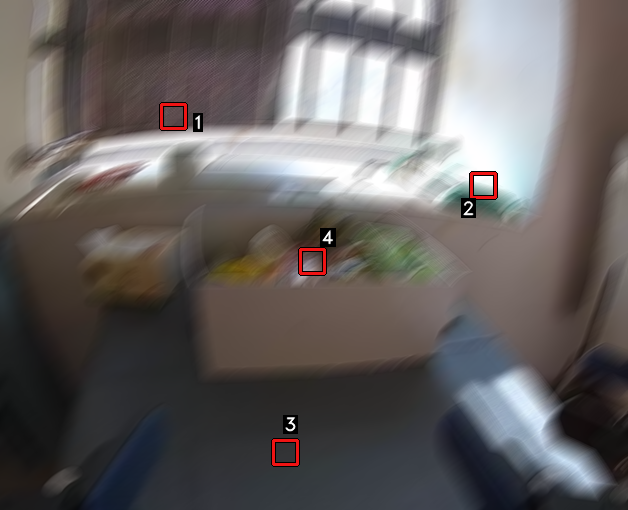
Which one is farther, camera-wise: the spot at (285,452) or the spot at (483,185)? The spot at (483,185)
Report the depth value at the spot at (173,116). 0.847 m
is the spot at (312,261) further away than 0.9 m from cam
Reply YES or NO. NO
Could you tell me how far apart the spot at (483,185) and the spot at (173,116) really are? 0.907 m
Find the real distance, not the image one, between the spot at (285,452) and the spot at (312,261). 0.242 m
